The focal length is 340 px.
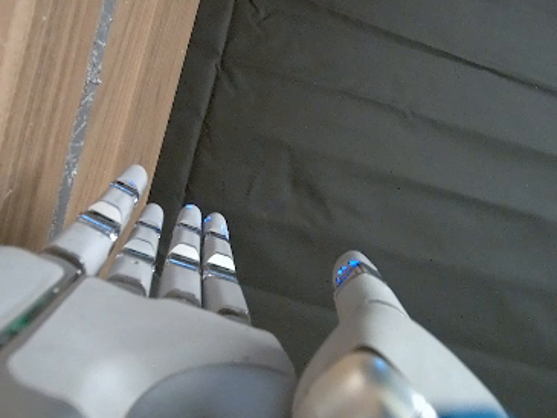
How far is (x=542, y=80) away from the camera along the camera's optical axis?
0.549m

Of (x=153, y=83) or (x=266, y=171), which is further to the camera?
(x=266, y=171)

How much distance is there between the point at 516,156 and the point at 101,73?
0.563 m

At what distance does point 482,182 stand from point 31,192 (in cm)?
56.7

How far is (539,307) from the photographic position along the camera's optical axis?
0.563m

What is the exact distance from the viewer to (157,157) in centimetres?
46.9

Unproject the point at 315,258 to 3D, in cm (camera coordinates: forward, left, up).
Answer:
(51.2, -5.0, -6.8)

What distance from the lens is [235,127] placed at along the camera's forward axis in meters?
0.488

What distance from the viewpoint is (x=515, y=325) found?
0.559m

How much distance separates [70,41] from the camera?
0.186m

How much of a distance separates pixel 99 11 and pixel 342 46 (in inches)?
14.58

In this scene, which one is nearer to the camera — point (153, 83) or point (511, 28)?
point (153, 83)

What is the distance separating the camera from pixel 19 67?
14.9 centimetres

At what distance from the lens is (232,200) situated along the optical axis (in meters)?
0.492

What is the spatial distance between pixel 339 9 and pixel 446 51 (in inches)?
6.36

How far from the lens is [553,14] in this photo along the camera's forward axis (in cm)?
54.7

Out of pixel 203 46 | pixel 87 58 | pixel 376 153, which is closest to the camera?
pixel 87 58

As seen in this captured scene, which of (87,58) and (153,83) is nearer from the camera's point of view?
(87,58)

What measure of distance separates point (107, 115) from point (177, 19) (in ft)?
0.589

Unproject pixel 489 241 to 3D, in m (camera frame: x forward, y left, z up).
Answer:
(0.548, -0.304, -0.046)

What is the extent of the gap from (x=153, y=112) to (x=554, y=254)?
601 mm

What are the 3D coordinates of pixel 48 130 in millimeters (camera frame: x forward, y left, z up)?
(185, 135, 43)

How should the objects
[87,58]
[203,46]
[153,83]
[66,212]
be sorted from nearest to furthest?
1. [87,58]
2. [66,212]
3. [153,83]
4. [203,46]
